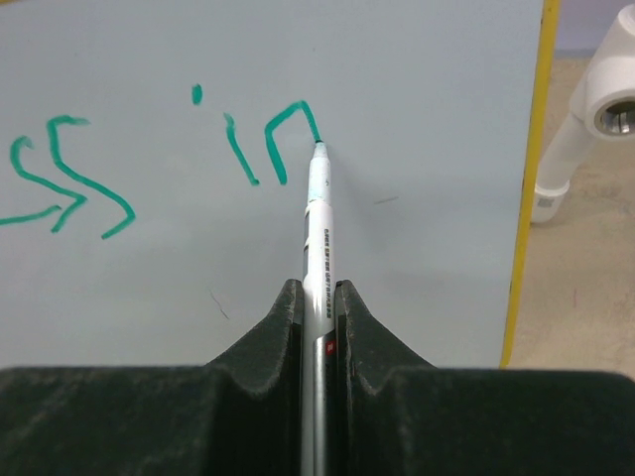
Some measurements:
depth of the point at <238, 127>
Estimated at 14.9 cm.
depth of the point at <521, 194>
Estimated at 17.9 cm.
depth of the point at <121, 39>
Estimated at 12.9 cm.
depth of the point at <362, 230>
Estimated at 18.0 cm.
depth of the point at <527, 303>
Estimated at 33.9 cm.
